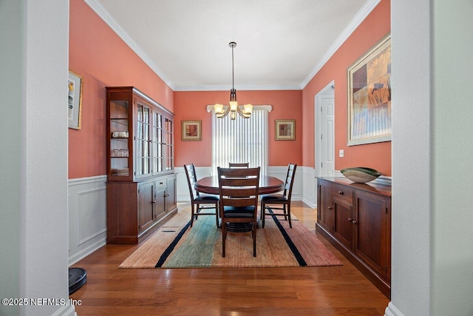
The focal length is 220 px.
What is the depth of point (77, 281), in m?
1.943
